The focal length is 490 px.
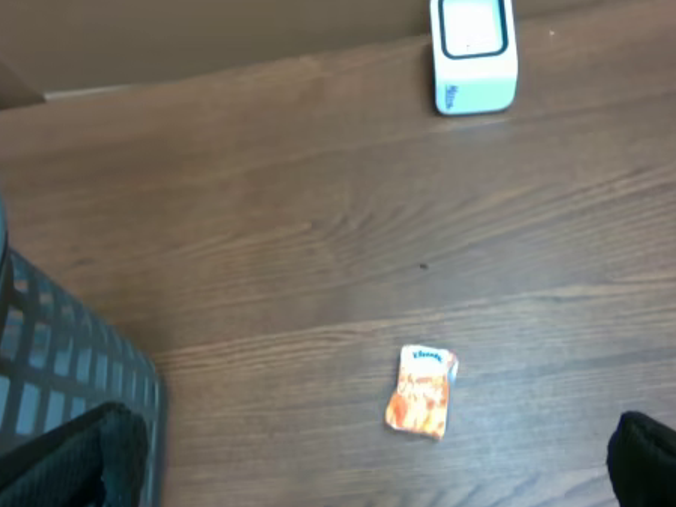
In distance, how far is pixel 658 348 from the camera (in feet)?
1.399

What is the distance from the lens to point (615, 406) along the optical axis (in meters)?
0.413

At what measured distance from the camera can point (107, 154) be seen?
2.101 feet

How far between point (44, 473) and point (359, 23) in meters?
0.656

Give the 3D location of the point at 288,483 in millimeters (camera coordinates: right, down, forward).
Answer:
(-44, 205, 436)

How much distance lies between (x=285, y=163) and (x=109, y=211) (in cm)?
21.7

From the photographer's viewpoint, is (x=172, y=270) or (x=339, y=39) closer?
(x=172, y=270)

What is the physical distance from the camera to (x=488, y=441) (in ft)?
1.378

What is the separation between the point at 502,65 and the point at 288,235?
29.6 centimetres

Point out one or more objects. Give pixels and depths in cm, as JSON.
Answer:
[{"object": "small orange tissue pack", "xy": [420, 393], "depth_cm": 41.8}, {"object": "white barcode scanner", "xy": [471, 48], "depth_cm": 52.5}]

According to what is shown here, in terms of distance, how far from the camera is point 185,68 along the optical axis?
0.708 m

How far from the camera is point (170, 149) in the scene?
0.625 m

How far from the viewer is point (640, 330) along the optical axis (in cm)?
43.6

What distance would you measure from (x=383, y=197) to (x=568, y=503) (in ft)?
1.121

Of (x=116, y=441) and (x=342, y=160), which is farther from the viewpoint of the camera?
(x=342, y=160)

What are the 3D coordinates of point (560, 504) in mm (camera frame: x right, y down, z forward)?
(186, 210, 390)

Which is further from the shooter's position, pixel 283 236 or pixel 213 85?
pixel 213 85

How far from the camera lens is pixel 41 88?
0.745 meters
